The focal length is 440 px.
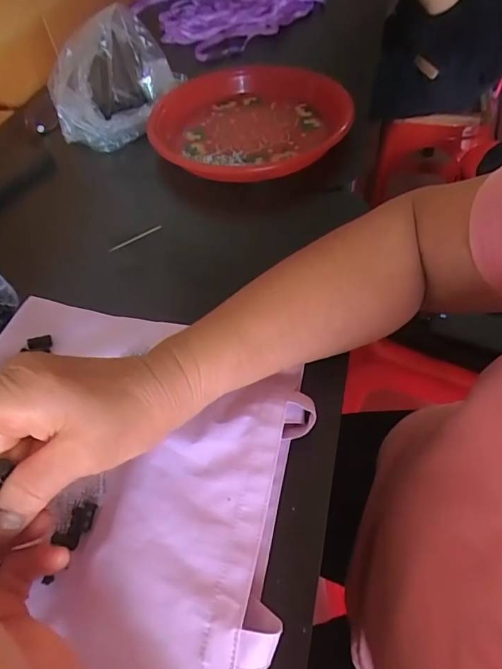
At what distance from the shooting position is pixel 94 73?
51.1cm

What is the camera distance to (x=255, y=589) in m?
0.24

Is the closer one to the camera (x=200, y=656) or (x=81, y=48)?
(x=200, y=656)

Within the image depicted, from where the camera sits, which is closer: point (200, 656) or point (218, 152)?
point (200, 656)

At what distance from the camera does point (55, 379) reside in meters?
0.20

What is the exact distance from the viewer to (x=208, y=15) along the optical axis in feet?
2.40

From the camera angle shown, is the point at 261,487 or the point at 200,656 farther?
the point at 261,487

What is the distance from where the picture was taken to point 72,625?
24.1 centimetres

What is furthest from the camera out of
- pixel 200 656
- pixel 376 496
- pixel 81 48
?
pixel 81 48

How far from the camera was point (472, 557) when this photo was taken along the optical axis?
0.762ft

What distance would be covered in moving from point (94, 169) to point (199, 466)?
0.41 meters

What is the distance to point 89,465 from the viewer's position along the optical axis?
21.1cm

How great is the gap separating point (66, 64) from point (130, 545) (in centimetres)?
49.6

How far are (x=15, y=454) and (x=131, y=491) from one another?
0.249 ft

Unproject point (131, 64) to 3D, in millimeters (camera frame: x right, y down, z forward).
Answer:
(-149, -336, 544)

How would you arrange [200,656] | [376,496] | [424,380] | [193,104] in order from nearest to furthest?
[200,656] → [376,496] → [193,104] → [424,380]

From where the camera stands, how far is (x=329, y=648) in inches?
17.16

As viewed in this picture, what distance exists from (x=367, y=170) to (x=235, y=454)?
114.8 cm

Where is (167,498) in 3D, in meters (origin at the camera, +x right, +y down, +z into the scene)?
(-0.051, 0.101, 0.268)

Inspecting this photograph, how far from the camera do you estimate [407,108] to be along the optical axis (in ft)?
3.43

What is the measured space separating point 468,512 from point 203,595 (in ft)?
0.49

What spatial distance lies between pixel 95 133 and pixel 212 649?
505mm

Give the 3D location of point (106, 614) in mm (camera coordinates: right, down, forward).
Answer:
(-79, 152, 238)
